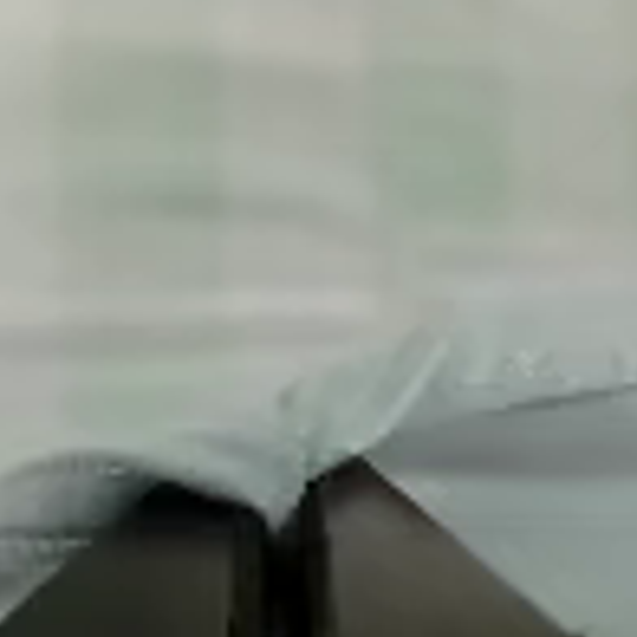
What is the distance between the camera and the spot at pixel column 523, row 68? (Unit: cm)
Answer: It's about 39.1 cm away.
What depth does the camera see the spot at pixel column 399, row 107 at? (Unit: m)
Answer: About 0.376 m.
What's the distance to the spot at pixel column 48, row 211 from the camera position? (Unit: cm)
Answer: It's 33.9 cm away.
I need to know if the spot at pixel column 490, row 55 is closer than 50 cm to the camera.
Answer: Yes
